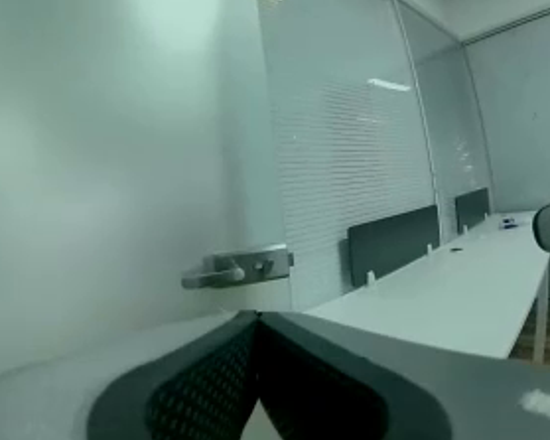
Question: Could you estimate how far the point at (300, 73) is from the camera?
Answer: I'd say 1015 millimetres.

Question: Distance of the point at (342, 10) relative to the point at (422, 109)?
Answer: approx 734 millimetres

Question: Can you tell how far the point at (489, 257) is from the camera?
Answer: 1182 millimetres from the camera.

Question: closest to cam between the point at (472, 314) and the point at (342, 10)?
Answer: I'd say the point at (472, 314).

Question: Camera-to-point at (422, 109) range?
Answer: Around 1550 millimetres.

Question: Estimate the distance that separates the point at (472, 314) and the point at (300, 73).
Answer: roughly 957 millimetres

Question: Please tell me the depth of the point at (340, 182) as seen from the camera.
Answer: Estimated at 1129 millimetres.

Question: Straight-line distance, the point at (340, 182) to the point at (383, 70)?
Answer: About 715 millimetres apart.

